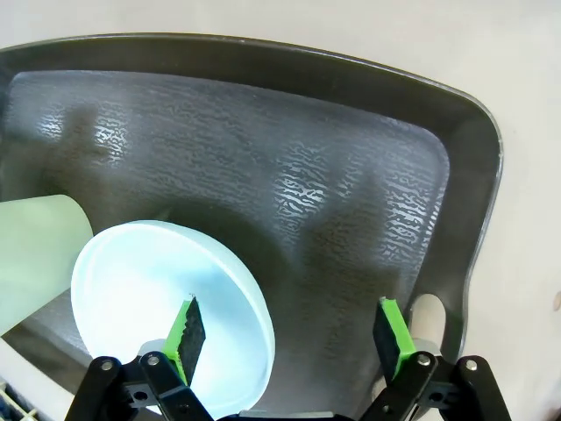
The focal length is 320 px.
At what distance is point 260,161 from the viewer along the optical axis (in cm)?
16.6

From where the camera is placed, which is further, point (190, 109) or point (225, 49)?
point (190, 109)

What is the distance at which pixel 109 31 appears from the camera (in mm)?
169

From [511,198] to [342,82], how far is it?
0.115 metres

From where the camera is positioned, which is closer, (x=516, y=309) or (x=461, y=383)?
(x=461, y=383)

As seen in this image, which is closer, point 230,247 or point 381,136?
point 381,136

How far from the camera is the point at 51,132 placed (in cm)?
18.8

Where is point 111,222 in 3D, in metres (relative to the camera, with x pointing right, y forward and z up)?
(-0.113, 0.191, -0.004)

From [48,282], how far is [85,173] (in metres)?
0.079

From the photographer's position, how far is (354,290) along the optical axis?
0.563 ft

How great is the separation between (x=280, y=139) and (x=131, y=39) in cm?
10.0

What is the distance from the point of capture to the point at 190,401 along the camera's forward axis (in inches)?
2.83

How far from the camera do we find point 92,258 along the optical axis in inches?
5.54

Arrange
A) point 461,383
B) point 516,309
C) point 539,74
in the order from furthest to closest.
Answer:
point 516,309
point 539,74
point 461,383

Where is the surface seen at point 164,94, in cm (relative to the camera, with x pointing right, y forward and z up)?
(-6.9, 16.8, 7.1)

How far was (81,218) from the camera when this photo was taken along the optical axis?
0.189m

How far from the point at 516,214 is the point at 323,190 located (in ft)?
0.379

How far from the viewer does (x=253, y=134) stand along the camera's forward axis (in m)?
0.164

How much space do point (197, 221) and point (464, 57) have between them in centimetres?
17.7

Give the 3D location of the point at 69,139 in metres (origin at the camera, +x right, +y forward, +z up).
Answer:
(-0.150, 0.186, 0.054)

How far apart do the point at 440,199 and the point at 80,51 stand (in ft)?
0.761

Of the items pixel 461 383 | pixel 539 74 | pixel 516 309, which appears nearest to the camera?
pixel 461 383

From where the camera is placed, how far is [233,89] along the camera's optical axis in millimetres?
162
